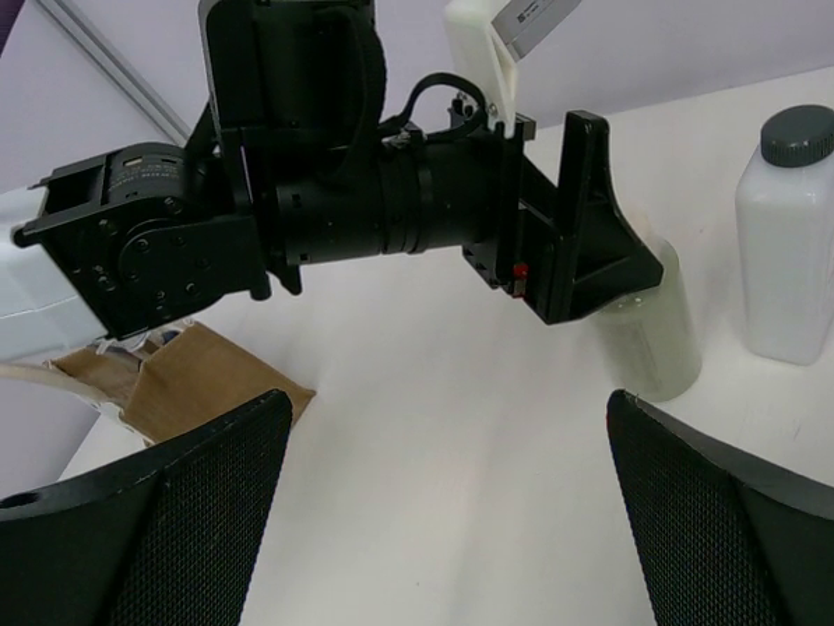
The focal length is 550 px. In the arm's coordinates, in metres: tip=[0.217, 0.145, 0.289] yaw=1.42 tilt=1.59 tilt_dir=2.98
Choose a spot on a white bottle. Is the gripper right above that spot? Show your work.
White bottle: pixel (799, 180)
Spot straight below the gripper: (652, 621)
Gap right in the picture ≈ 0.143 m
Gap up in the picture ≈ 0.157 m
Picture right, in the arm's axes = (cos(yaw), sin(yaw)) = (cos(1.42), sin(1.42)) = (0.150, 0.989)
Picture up, in the arm's axes = (-sin(yaw), cos(yaw)) = (-0.989, 0.150)
Move = gap right * picture right + gap up * picture up = 0.143 * (0.150, 0.989) + 0.157 * (-0.989, 0.150) = (-0.134, 0.165) m
New position = tip + move = (0.217, 0.145) + (-0.134, 0.165) = (0.083, 0.310) m
Distance to move = sqrt((-0.134)^2 + 0.165^2) = 0.213 m
Lined up (within 0.02 m)? 0.213 >= 0.02, so no
